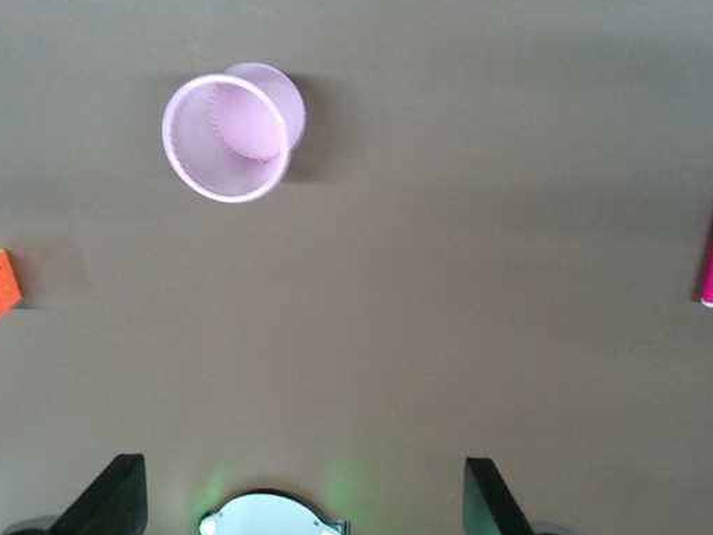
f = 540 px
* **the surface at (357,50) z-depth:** 0.44 metres.
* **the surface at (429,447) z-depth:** 0.62 metres.
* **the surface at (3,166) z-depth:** 0.50 metres.
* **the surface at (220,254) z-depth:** 0.53 metres.
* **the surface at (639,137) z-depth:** 0.45 metres.
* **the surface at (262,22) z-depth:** 0.43 metres.
